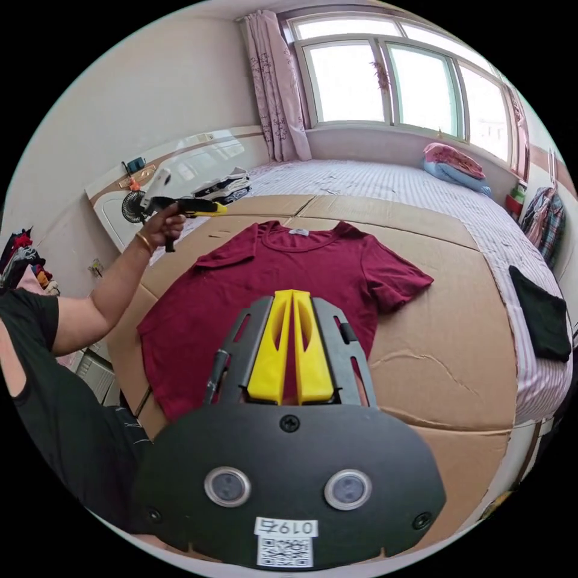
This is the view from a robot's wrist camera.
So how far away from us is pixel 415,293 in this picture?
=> It's 39.0 cm away.
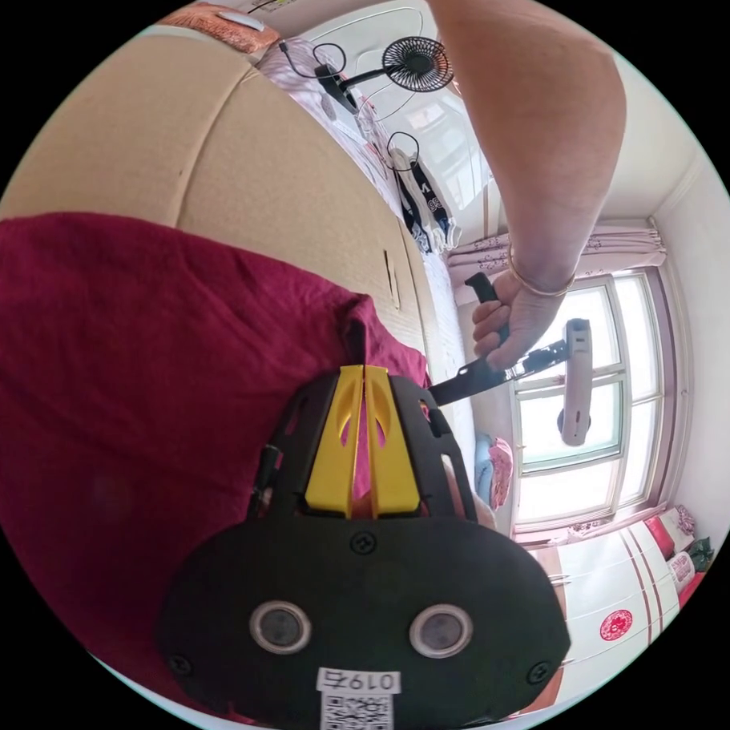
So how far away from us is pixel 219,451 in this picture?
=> It's 12.8 cm away.
